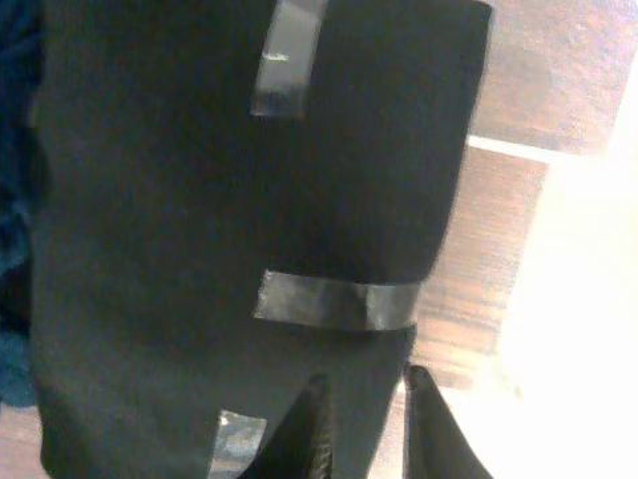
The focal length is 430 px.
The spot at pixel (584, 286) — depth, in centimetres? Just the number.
17.0
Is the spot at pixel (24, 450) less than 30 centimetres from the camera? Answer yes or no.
Yes.
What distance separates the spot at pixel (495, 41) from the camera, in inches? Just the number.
6.3
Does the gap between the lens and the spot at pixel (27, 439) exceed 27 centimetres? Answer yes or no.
No.
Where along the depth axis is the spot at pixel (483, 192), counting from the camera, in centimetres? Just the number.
17.0
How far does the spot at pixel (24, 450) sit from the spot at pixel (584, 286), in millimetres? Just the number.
265
